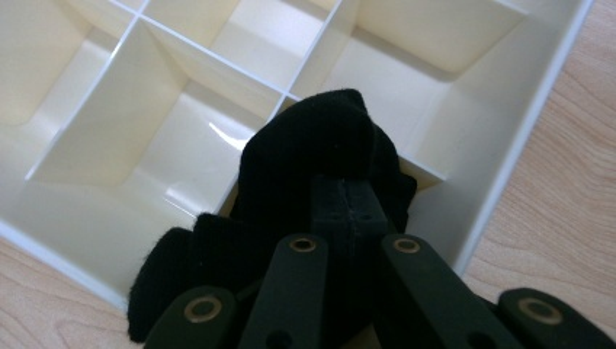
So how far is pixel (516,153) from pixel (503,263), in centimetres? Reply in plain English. Approximately 9 centimetres.
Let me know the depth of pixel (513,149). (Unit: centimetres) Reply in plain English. 7 centimetres.
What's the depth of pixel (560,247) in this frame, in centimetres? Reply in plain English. 14 centimetres, roughly.
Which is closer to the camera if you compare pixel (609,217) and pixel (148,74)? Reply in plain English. I'd say pixel (148,74).
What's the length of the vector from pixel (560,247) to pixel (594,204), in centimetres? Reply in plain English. roughly 3 centimetres
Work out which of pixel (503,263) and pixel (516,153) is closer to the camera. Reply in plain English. Pixel (516,153) is in front.
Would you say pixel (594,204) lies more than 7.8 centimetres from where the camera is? yep
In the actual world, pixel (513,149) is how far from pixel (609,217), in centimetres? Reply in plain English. 12 centimetres
